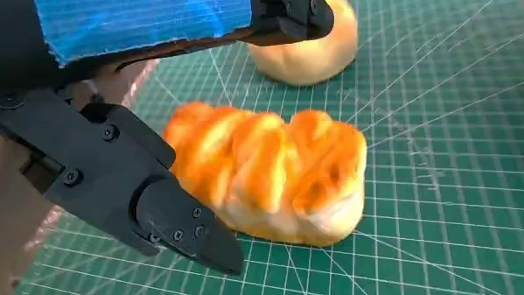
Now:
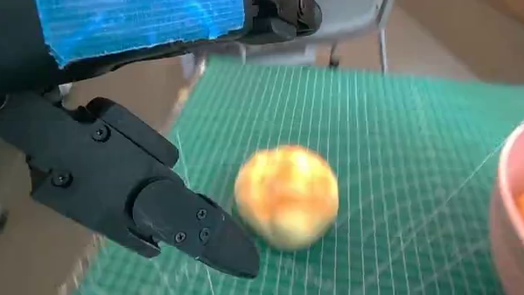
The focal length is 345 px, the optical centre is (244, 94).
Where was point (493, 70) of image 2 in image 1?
out of view
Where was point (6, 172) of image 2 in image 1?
hidden
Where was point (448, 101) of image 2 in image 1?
out of view
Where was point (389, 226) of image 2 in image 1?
[414, 40]
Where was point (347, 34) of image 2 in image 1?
out of view
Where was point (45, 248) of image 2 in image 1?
hidden
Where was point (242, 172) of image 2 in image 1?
hidden
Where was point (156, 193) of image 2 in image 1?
on the gripper
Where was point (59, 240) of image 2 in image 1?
hidden
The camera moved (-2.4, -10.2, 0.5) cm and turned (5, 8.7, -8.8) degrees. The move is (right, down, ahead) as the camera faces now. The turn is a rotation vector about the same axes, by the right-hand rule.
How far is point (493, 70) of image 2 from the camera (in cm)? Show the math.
In image 1: out of view, so can't triangulate
Depth by eye ≈ 157.1 cm
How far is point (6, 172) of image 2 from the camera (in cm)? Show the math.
In image 1: hidden, so can't triangulate
Depth by eye ≈ 125.6 cm
